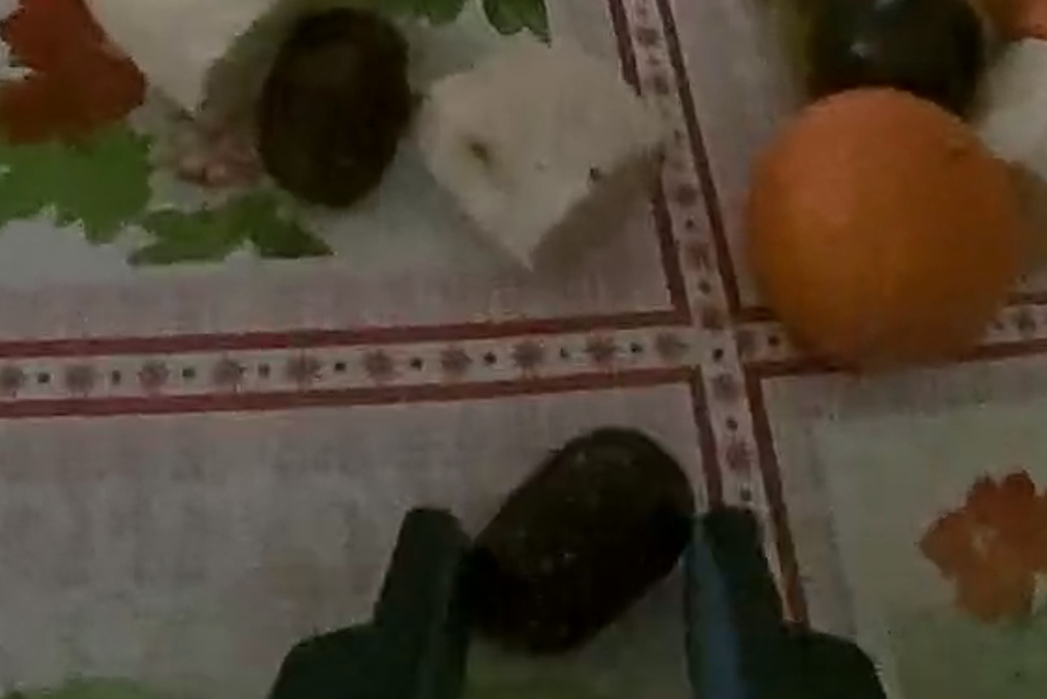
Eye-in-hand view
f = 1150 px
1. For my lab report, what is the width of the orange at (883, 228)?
The true width of the orange at (883, 228) is 0.034 m.
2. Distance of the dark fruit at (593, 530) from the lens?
The camera sees the dark fruit at (593, 530) at a depth of 0.119 m.
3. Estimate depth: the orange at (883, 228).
Along the camera's viewing axis, the orange at (883, 228) is 0.131 m out.
